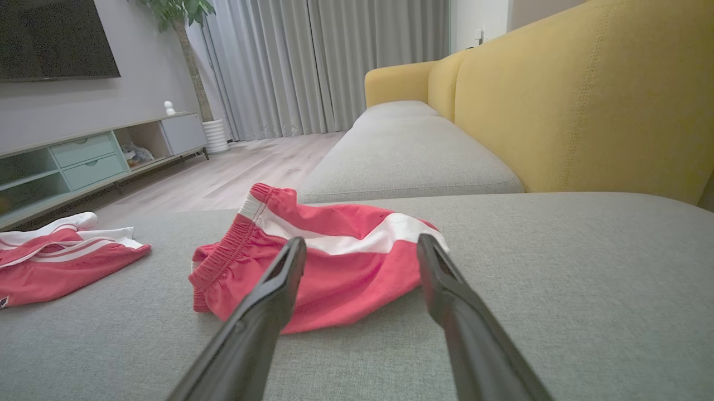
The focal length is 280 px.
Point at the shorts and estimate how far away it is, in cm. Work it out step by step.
Location: (345, 278)
Opposite edges: (304, 331), (331, 205)
Apparent size = √((331 - 304)² + (331 - 205)²) = 129 px
True size ≈ 12.0 cm
Distance from the camera = focal length × true size / apparent size = 280 × 12.0 / 129 = 26.0 cm
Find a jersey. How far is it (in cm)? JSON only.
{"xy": [55, 268], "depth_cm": 32.8}
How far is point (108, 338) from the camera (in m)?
0.255
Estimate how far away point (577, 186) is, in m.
0.544
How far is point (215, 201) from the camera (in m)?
1.741
